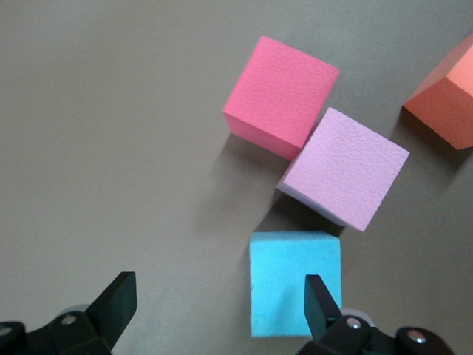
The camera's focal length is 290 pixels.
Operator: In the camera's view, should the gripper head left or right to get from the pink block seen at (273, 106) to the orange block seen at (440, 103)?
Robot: Right
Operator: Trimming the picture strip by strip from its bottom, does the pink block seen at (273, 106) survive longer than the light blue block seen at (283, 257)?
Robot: Yes
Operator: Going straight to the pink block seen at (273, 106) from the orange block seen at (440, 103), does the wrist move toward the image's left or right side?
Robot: Left
